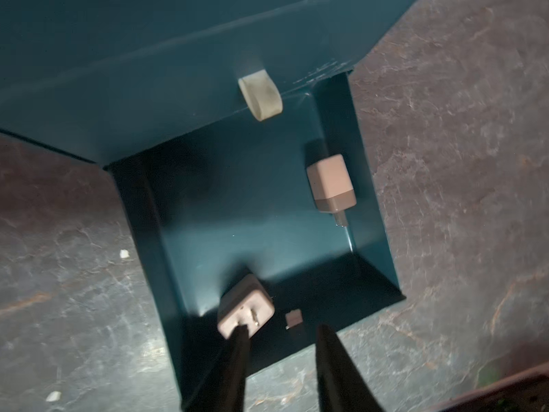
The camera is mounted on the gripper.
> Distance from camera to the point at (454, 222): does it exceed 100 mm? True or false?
true
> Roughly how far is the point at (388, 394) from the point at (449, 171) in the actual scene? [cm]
25.7 cm
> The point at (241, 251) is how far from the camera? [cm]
22.7 cm
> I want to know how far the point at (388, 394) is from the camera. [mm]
256 mm
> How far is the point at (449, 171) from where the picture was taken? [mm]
282 mm
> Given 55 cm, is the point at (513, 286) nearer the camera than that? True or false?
true
